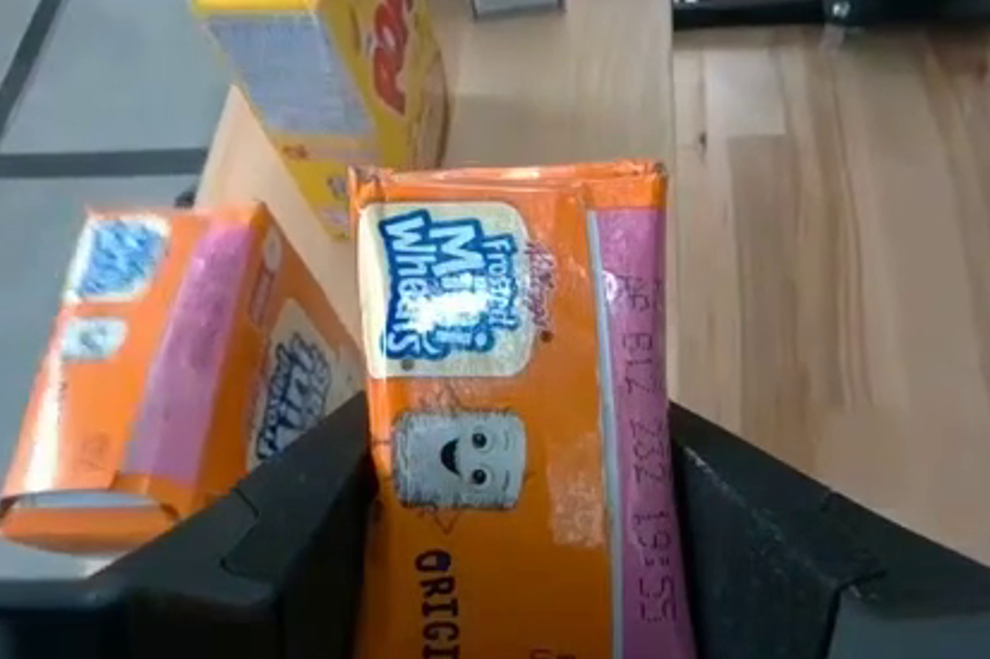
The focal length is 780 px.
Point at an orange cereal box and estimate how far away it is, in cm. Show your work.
Pixel: (523, 602)
Edges: (372, 439), (667, 439)
Apparent size = 667 - 372 = 295 px
True size ≈ 3.2 cm
Distance from the camera = focal length · true size / apparent size = 780 · 3.2 / 295 = 8.5 cm
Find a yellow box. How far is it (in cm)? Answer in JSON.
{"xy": [310, 8], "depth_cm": 19.6}
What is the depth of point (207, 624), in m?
0.044
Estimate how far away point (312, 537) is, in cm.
6.6
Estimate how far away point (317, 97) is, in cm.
22.5
